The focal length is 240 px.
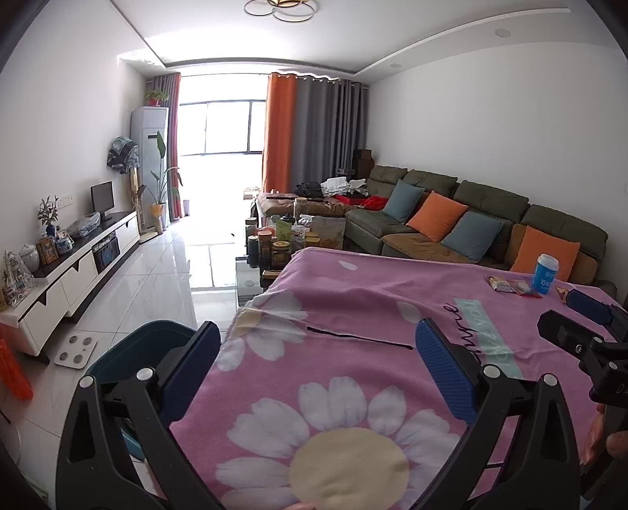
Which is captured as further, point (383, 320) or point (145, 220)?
point (145, 220)

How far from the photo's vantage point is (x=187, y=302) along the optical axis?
145.3 cm

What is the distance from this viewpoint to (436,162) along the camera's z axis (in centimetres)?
216.6

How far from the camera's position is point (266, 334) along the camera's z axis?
0.828 feet

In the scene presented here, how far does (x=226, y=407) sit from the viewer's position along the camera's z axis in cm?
15.9

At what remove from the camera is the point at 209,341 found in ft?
0.30

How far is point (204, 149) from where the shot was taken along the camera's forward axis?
3269 mm

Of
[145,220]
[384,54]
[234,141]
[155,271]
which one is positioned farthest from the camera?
[234,141]

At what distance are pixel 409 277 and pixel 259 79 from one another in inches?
152.01

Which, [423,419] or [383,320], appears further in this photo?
[383,320]

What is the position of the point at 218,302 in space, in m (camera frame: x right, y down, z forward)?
(-0.640, 0.316, 1.516)

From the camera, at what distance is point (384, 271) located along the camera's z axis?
1.369 ft

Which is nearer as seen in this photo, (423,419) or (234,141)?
(423,419)

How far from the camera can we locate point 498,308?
0.30m

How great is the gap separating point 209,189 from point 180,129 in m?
1.11

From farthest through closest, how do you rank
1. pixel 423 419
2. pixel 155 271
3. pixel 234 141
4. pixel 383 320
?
1. pixel 234 141
2. pixel 155 271
3. pixel 383 320
4. pixel 423 419

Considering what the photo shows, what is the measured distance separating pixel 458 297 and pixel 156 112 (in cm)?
355.8

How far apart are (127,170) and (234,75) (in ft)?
6.96

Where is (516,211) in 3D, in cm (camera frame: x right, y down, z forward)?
(140.0, -29.8, 122.8)

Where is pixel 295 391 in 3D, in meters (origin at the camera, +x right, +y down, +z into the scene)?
(-0.017, 0.118, 0.186)

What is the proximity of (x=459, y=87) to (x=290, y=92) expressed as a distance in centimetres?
233.6

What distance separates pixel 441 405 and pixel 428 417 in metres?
0.02

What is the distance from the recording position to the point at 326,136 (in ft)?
11.10
